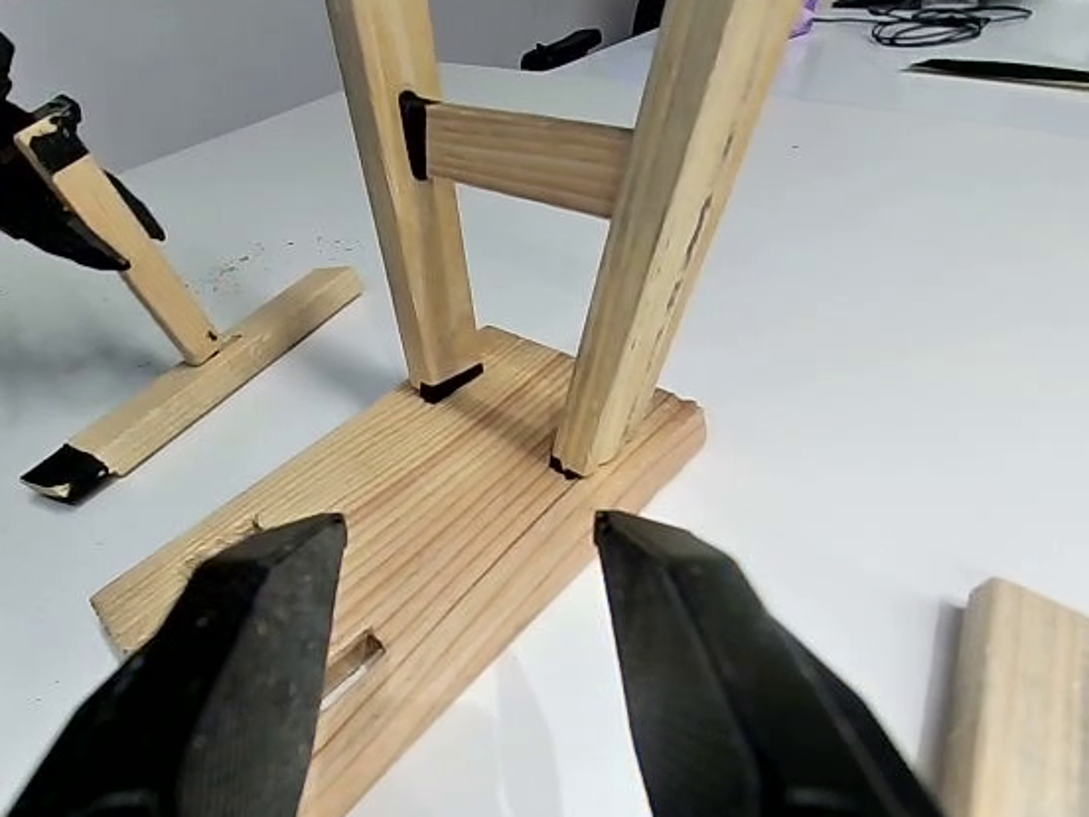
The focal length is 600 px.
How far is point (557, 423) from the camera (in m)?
0.259
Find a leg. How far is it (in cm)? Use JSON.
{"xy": [723, 36], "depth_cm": 13.4}
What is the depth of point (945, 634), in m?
0.197
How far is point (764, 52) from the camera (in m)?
0.144
